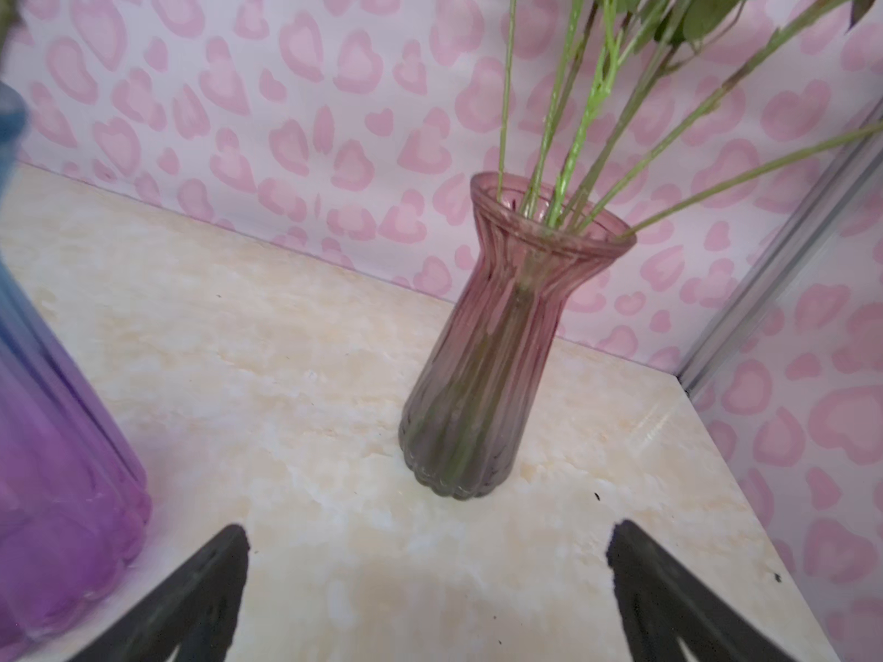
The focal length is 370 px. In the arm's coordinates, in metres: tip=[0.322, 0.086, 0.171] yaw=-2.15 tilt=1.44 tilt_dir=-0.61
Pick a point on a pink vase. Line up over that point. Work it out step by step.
Pink vase: at (478, 373)
Where the gripper would land: below the image
Error right in the image ~ 0.050 m
Error up in the image ~ 0.137 m
Image right, in the arm's axes = (cos(yaw), sin(yaw)) = (cos(-2.15), sin(-2.15)) = (-0.547, -0.837)
Image up, in the arm's axes = (-sin(yaw), cos(yaw)) = (0.837, -0.547)
Move = error right * image right + error up * image up = 0.050 * (-0.547, -0.837) + 0.137 * (0.837, -0.547) = (0.087, -0.117) m
New position = tip + move = (0.322, 0.086) + (0.087, -0.117) = (0.409, -0.031) m
Length of the move = sqrt(0.087**2 + (-0.117)**2) = 0.146 m
Already lined up (within 0.02 m)? 0.146 >= 0.02, so no
